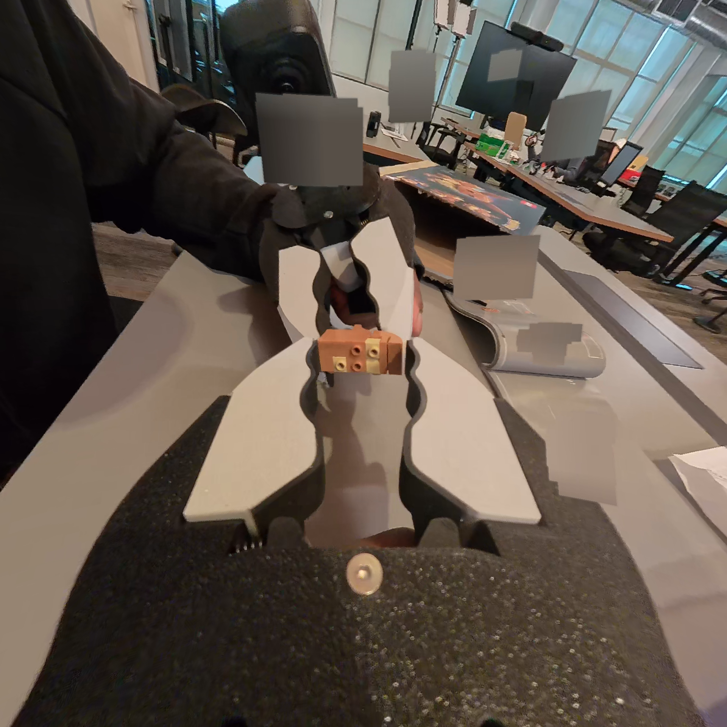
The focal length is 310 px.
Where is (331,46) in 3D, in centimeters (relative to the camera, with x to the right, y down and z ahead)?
(-50.5, -506.1, 487.3)

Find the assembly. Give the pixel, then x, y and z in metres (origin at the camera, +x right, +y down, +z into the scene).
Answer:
[359, 353], at (-0.002, -0.004, 0.137)

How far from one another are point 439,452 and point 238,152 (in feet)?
7.373

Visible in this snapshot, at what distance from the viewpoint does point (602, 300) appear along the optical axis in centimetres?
52.3

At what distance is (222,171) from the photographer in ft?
1.012

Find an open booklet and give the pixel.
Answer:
(543, 346)

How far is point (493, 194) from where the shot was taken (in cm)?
56.1

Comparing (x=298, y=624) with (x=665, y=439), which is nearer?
(x=298, y=624)

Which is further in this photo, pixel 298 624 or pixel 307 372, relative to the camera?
pixel 307 372

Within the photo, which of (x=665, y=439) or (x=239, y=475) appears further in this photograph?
(x=665, y=439)

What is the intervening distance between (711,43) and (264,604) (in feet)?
27.932

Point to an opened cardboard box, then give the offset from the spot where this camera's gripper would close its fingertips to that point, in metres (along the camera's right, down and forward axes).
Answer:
(464,196), offset (0.160, -0.256, 0.340)

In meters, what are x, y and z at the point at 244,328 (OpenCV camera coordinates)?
(-0.106, -0.031, 0.271)

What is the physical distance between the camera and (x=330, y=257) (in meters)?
0.206

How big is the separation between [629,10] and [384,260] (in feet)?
26.749

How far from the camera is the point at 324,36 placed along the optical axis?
15.208 feet

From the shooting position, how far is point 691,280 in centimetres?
415.4

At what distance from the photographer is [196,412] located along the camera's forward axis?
0.666ft

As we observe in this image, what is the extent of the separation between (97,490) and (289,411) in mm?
148

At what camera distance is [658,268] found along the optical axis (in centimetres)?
242.1
